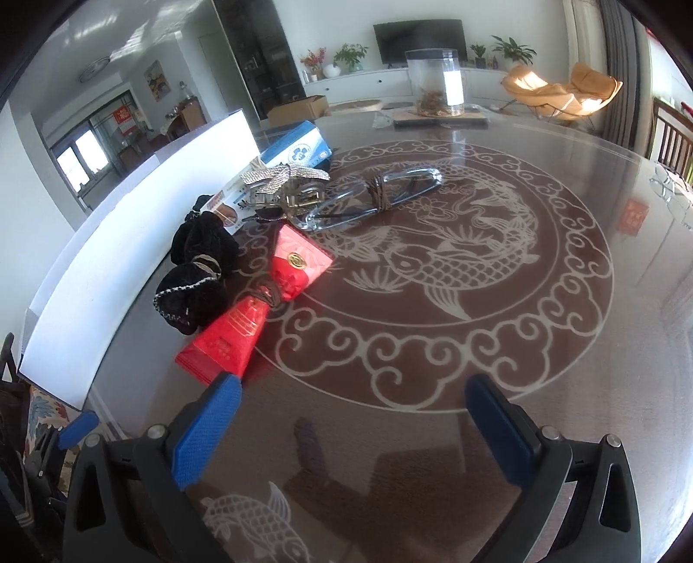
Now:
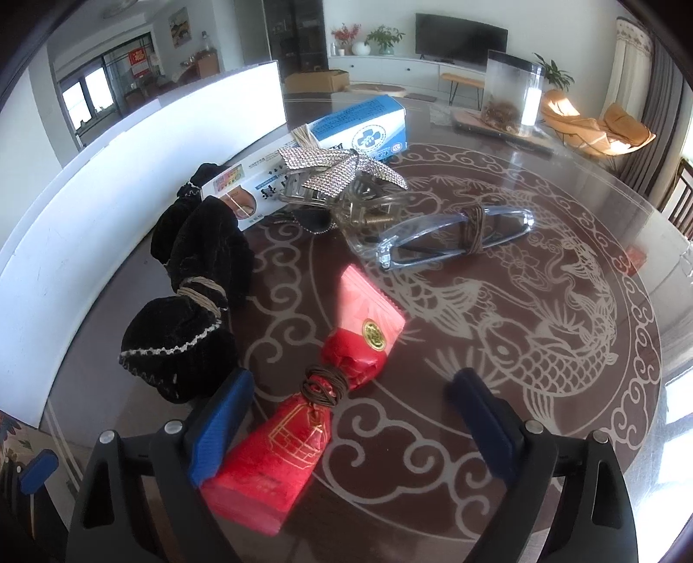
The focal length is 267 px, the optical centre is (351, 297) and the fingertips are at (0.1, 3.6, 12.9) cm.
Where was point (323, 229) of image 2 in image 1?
[276, 218]
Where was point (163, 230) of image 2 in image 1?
[179, 241]
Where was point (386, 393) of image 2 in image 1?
[315, 302]
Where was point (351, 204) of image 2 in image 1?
[287, 197]
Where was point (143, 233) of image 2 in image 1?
[164, 252]
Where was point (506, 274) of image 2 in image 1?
[414, 217]
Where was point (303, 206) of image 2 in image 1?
[264, 207]
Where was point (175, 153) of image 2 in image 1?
[178, 193]
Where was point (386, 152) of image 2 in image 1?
[316, 160]
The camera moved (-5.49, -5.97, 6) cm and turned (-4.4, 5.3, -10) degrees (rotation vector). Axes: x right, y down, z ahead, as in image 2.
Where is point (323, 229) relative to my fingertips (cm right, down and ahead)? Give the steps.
Match in image 1: (276, 218)
Lens distortion: too large to triangulate
Estimated depth ≈ 15.4 cm
Right of the camera = (x − centre x) × depth ÷ focal length = (323 − 351) × 15.4 ÷ 267 = -1.6 cm
Down from the camera = (y − centre y) × depth ÷ focal length = (229 − 297) × 15.4 ÷ 267 = -3.9 cm
From the fingertips = (right, down, depth) − fingertips = (-1.6, -3.9, 15.4) − (0.1, 3.6, 12.9) = (-1.7, -7.5, 2.5) cm
Would the fingertips close on that exact spot? no
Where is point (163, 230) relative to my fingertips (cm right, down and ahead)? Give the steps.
Match in image 1: (179, 241)
Lens distortion: too large to triangulate
Estimated depth ≈ 14.6 cm
Right of the camera ≈ -12.9 cm
Down from the camera ≈ -4.6 cm
From the fingertips = (right, down, depth) − fingertips = (-12.9, -4.6, 14.6) − (0.1, 3.6, 12.9) = (-13.0, -8.2, 1.7) cm
Would the fingertips close on that exact spot? no
